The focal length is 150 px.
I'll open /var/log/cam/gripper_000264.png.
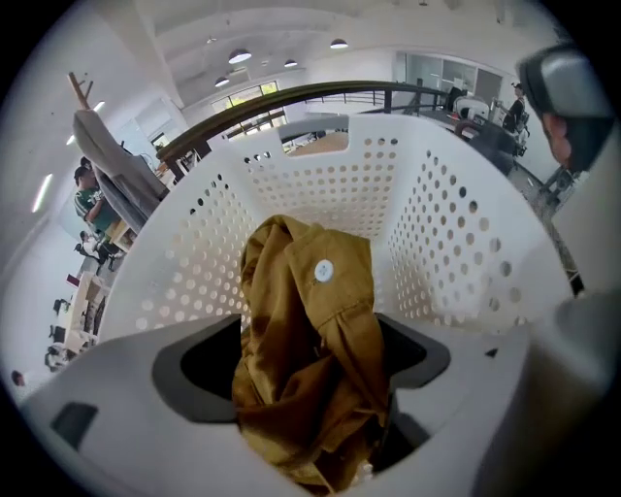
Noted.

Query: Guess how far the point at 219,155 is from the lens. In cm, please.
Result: 16.1 centimeters
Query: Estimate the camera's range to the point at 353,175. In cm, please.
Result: 18.4 centimeters
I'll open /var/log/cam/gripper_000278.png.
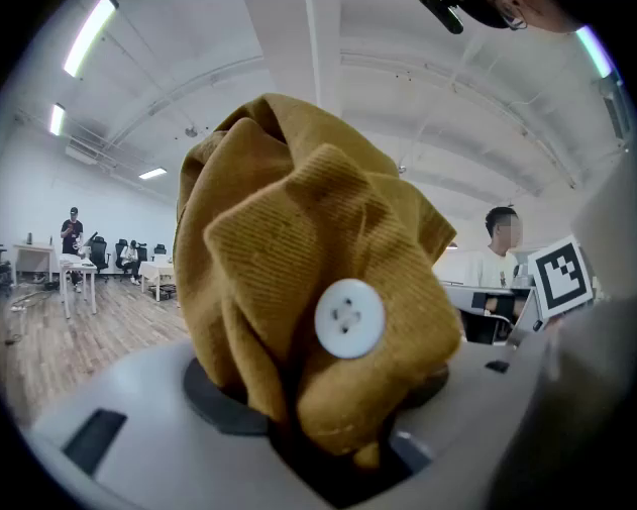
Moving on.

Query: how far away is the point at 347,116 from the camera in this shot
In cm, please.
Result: 191.2 centimeters
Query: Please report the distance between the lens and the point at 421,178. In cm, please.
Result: 329.9 centimeters
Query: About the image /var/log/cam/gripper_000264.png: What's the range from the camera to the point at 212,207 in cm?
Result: 16.9 centimeters
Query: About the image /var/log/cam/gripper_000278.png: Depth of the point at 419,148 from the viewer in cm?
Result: 206.4 centimeters
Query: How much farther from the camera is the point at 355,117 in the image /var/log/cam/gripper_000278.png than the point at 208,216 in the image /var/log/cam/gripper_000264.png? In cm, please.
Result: 174.4 centimeters
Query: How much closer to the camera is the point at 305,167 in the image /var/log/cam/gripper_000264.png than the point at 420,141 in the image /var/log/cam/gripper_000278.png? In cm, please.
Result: 179.1 centimeters
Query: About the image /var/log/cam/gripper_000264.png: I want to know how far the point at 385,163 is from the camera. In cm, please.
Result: 16.3 centimeters
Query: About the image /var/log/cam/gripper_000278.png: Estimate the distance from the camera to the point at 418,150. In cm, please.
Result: 209.3 centimeters
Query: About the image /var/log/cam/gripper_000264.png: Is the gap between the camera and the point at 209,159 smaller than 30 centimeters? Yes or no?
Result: yes
